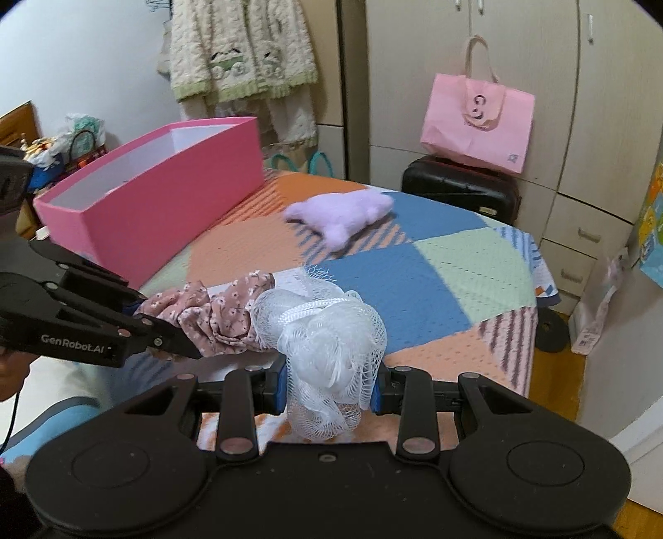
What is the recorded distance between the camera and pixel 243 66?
811 millimetres

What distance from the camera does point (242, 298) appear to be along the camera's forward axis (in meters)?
0.17

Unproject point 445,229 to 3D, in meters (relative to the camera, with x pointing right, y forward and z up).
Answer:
(0.137, 0.336, 0.068)

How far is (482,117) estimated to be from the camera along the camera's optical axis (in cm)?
68.7

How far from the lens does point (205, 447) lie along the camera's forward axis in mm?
166

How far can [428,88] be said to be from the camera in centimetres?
79.9

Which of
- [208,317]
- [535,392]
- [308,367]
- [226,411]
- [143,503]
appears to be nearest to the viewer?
[143,503]

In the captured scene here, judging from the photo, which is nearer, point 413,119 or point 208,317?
point 208,317

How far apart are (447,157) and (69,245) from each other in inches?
36.24

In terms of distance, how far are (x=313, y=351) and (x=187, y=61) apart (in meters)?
1.02

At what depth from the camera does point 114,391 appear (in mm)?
195

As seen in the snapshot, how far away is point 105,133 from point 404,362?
1.57 metres

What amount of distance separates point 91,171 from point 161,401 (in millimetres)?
450

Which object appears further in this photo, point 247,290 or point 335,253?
point 335,253

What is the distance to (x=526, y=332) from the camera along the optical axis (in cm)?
22.2

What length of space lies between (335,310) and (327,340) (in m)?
0.02

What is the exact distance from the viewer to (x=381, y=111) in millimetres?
939

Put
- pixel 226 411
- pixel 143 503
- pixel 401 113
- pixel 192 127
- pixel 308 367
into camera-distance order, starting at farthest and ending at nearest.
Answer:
pixel 401 113, pixel 192 127, pixel 308 367, pixel 226 411, pixel 143 503

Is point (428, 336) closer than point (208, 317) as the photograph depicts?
No

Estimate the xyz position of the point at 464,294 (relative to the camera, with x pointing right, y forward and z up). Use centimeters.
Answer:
(12.3, 25.6, -0.6)

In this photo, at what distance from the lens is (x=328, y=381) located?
0.12 m

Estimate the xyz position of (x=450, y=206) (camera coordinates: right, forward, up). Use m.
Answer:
(0.165, 0.380, 0.109)

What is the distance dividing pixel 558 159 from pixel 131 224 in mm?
1073
